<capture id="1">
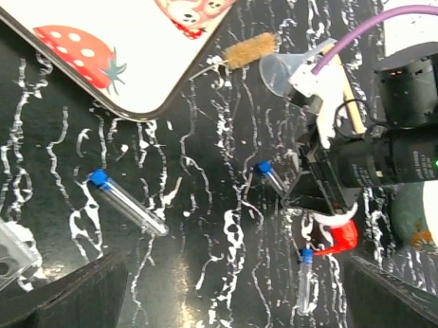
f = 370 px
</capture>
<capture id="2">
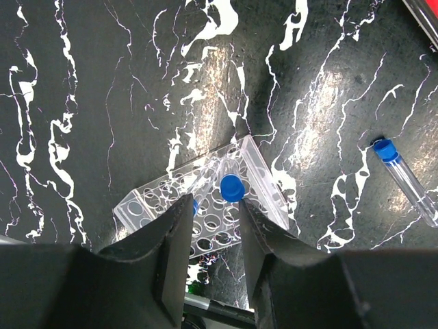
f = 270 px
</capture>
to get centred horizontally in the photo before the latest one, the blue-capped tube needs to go right.
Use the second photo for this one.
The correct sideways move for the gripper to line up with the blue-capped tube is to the right.
